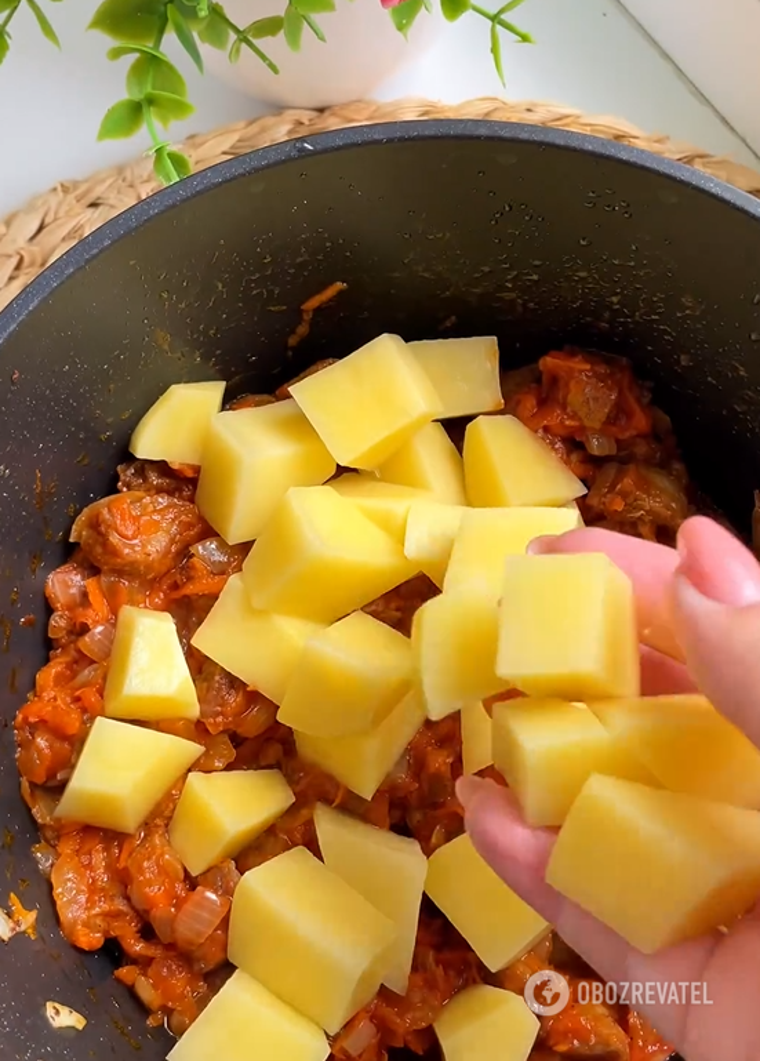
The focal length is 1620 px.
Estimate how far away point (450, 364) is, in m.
0.370
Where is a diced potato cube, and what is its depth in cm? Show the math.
Location: (306, 938)
Endpoints: (251, 872), (362, 1005)
Span in the image = √((362 - 251)² + (1005 - 872)²) = 173 px
Actual span ≈ 3.5 cm
Distance from the camera = focal length · actual span / span in the image = 1620 · 3.5 / 173 = 32.8 cm
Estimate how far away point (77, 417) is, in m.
0.345
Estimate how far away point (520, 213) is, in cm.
34.0
